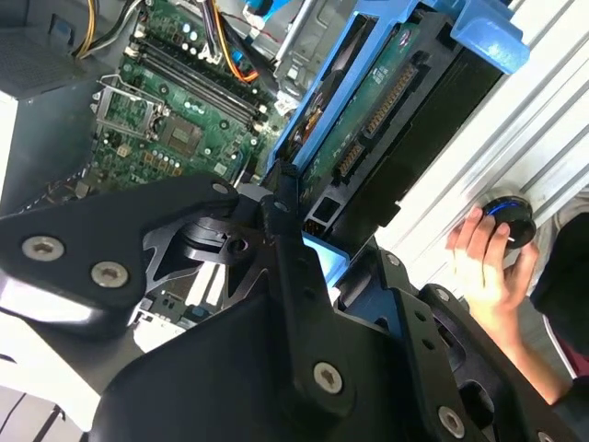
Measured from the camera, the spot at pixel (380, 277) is 11.7 cm away.
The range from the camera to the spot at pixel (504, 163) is 43.6 cm.
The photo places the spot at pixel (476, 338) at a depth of 10.2 cm.
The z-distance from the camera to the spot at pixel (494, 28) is 9.3 cm.
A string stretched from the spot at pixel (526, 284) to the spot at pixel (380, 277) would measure 43.2 cm.
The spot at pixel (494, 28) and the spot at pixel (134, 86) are 39.1 cm apart.
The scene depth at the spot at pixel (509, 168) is 43.9 cm.
